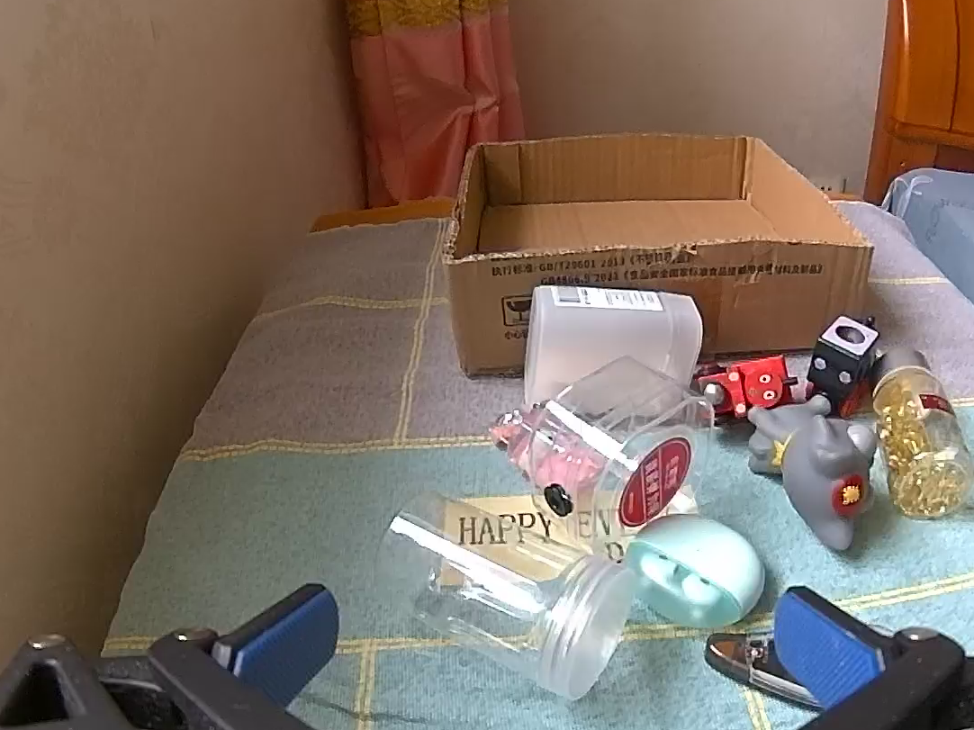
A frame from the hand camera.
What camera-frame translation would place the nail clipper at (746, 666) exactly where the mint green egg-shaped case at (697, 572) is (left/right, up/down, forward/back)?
left by 1.7 centimetres, up by 3.5 centimetres, forward by 1.9 centimetres
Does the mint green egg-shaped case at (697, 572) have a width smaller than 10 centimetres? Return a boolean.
true
